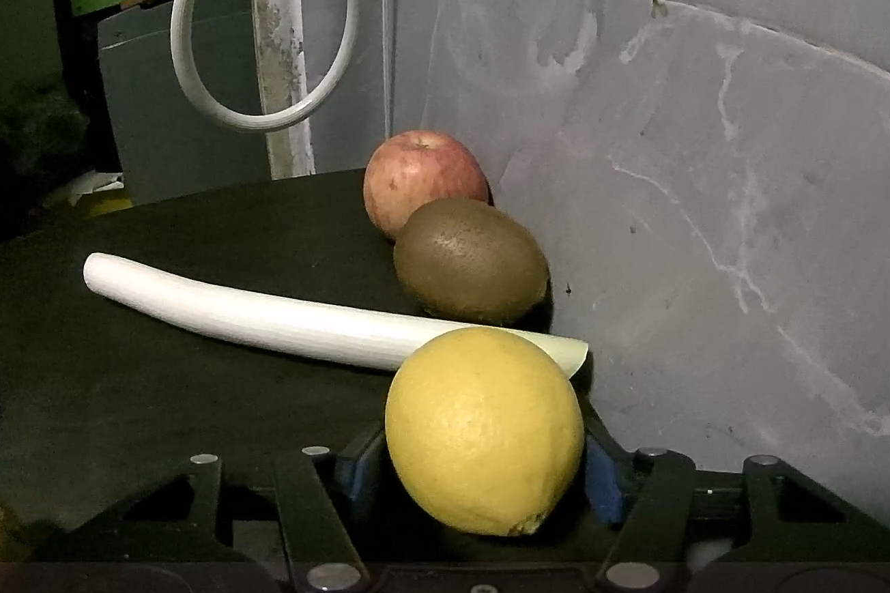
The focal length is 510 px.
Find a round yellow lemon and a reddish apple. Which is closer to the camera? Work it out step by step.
Round yellow lemon: pixel (484, 428), depth ≈ 10.9 cm
Reddish apple: pixel (415, 167), depth ≈ 23.8 cm
Comparison: 10.9 < 23.8
Closer to the camera: round yellow lemon
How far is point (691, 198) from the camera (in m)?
0.127
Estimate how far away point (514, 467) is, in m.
0.108
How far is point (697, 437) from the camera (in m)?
0.139
